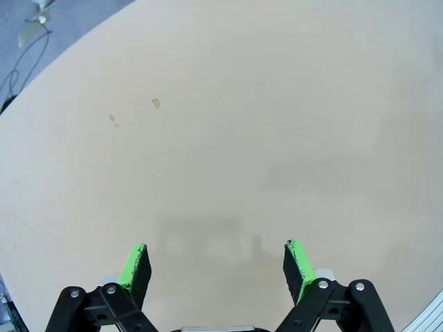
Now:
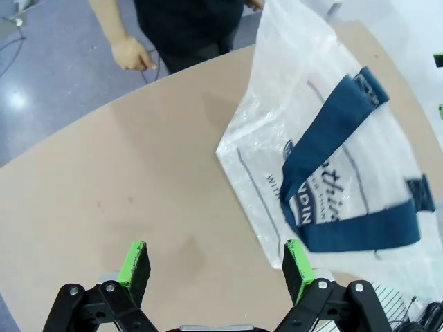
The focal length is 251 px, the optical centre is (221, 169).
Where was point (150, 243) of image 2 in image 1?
[184, 171]
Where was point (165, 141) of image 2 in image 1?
[198, 30]
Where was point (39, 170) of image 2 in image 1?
[38, 102]
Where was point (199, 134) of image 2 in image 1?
[245, 17]
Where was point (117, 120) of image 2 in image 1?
[133, 22]
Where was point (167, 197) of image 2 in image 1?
[207, 98]
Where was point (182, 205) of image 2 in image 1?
[232, 106]
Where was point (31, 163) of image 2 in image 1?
[30, 97]
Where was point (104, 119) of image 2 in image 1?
[117, 24]
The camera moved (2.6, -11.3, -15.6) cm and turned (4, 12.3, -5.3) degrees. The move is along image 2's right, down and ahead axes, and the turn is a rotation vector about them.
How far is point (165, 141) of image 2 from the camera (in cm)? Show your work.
Match in image 1: (198, 30)
Lens distortion: too large to triangulate
Depth ≈ 44.5 cm
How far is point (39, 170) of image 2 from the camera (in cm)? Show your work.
Match in image 1: (38, 102)
Lens distortion: too large to triangulate
Depth ≈ 39.7 cm
